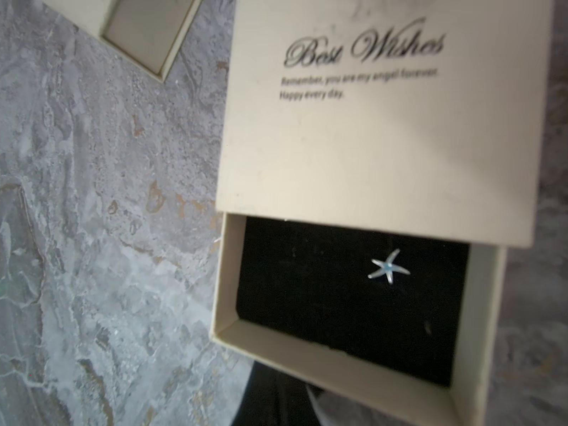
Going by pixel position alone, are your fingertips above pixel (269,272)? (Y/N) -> N
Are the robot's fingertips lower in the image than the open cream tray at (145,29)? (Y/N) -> Y
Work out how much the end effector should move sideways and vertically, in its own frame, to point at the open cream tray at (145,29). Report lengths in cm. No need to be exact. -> left by 7 centimeters; up by 11 centimeters
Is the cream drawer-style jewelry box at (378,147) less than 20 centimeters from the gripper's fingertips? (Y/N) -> Y
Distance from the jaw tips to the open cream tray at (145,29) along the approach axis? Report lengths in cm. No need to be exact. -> 8 centimeters
